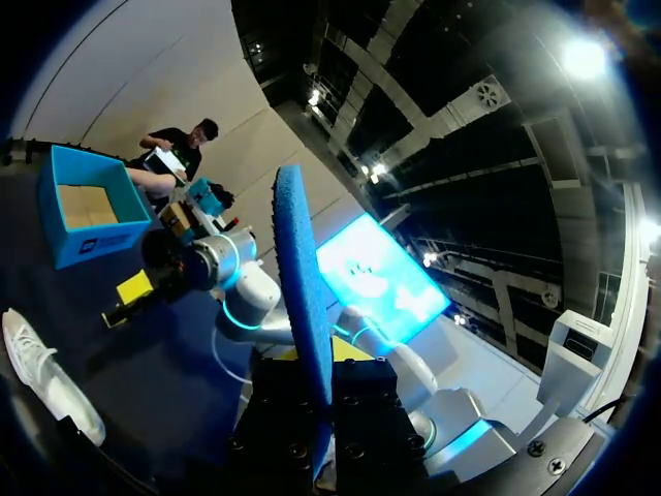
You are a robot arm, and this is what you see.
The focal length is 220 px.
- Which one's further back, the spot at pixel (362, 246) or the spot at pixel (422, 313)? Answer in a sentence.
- The farther one is the spot at pixel (362, 246).
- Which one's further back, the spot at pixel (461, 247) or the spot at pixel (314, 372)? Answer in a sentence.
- The farther one is the spot at pixel (461, 247).
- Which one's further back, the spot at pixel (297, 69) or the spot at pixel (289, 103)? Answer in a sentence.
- The farther one is the spot at pixel (289, 103).
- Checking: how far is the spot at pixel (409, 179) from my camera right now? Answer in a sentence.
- I'd estimate 4.96m.
